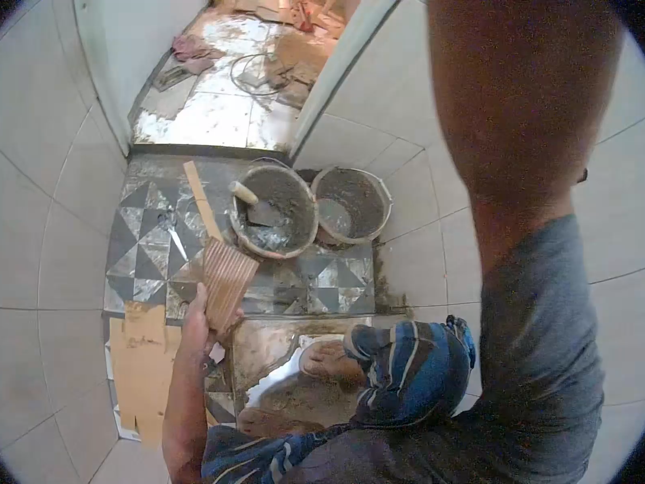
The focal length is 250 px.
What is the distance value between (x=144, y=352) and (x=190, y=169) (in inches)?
27.47

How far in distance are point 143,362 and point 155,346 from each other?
77 millimetres

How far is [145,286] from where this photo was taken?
2.278 feet

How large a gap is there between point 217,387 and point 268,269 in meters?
0.47

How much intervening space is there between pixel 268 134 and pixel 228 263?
2.287 ft

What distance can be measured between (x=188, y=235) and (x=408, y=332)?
77.9cm

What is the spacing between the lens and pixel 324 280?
0.95m

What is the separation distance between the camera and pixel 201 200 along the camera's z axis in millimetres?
829

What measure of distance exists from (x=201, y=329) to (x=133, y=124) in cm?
92.2

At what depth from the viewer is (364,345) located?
35.8 cm

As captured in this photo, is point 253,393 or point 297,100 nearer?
point 253,393

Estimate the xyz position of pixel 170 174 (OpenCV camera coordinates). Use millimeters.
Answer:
(-593, -268, 816)

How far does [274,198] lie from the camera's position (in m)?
0.87

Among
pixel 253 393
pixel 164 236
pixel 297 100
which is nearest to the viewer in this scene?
pixel 253 393

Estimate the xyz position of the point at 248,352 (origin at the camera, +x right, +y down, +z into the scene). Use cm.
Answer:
(-18.6, 27.9, 56.4)

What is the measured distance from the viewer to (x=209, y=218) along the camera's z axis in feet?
2.72

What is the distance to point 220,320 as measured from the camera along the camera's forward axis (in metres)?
0.42

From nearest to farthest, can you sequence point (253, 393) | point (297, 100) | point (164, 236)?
point (253, 393), point (164, 236), point (297, 100)

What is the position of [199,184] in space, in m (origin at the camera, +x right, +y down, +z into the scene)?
(-0.467, -0.220, 0.849)

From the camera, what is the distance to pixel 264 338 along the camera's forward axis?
58.8 cm

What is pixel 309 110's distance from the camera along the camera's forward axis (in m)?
0.67
